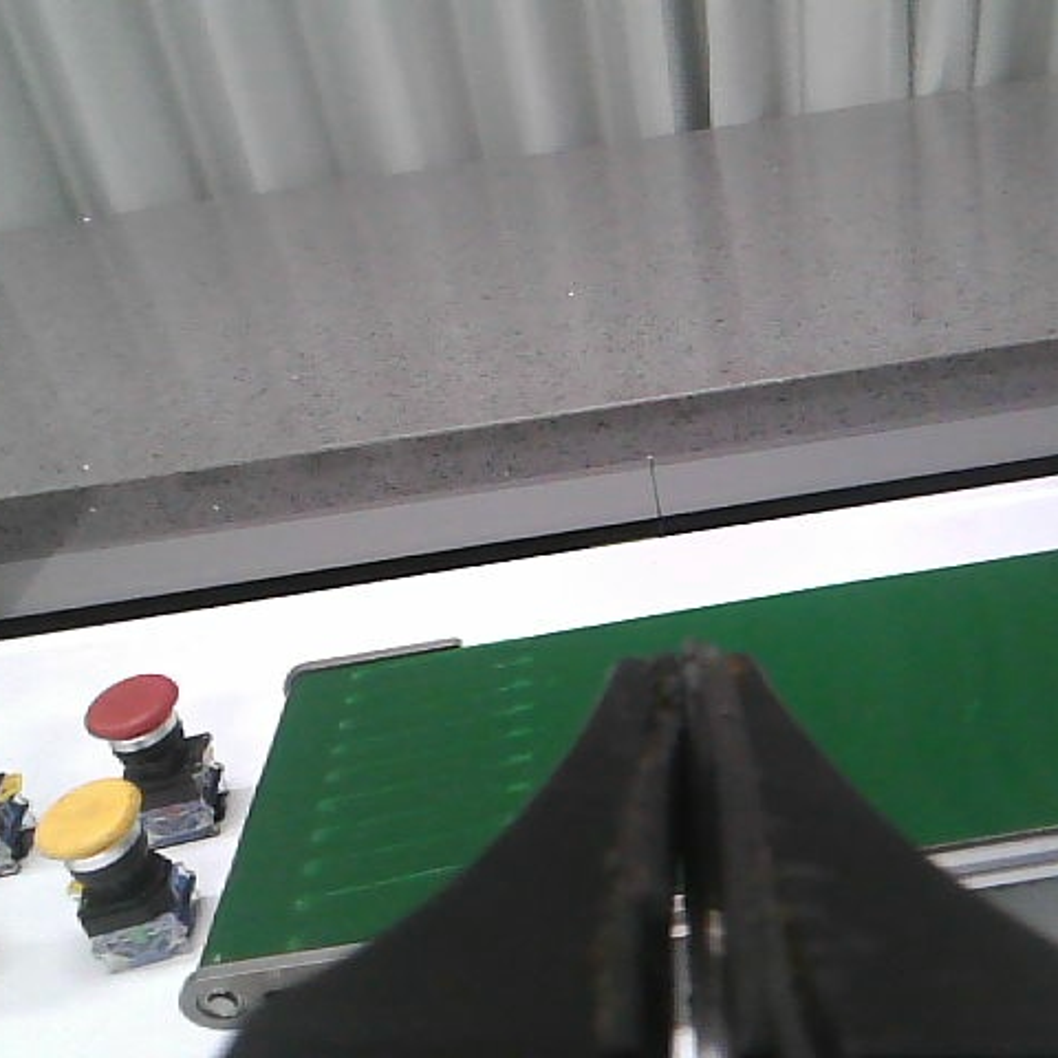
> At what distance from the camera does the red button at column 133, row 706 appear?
Close to 47.1cm.
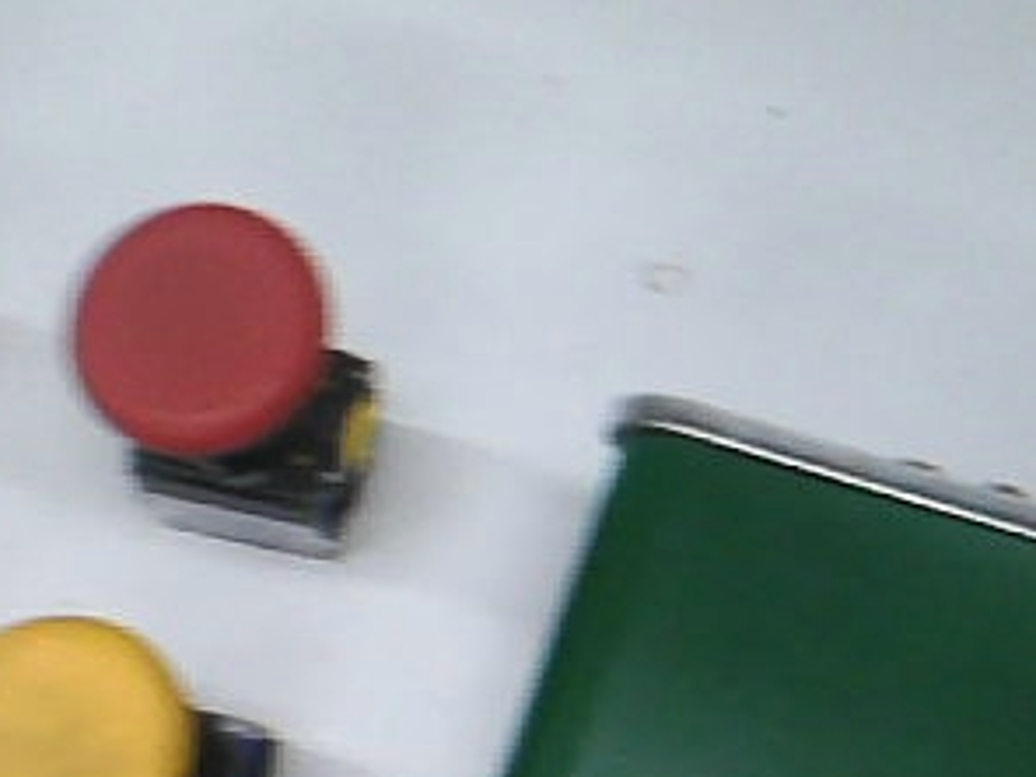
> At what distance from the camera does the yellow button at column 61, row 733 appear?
Close to 23.6cm.
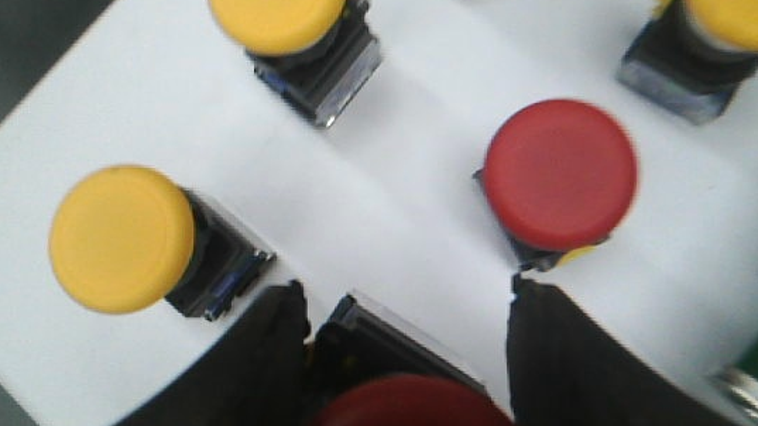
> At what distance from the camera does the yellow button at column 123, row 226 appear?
Close to 17.9cm.
